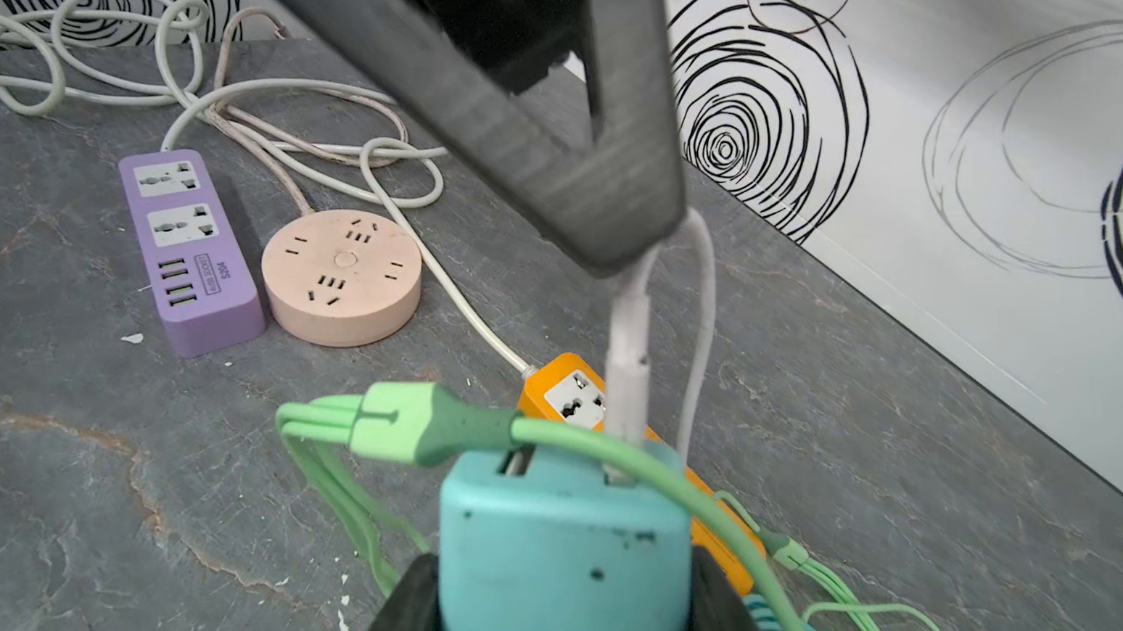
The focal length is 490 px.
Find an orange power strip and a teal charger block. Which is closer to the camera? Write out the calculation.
Orange power strip: at (558, 397), depth ≈ 29.9 cm
Teal charger block: at (564, 550), depth ≈ 7.2 cm
Depths: 7.2 < 29.9
Answer: teal charger block
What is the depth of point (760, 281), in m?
0.49
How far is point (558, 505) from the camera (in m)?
0.07
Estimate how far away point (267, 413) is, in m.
0.28
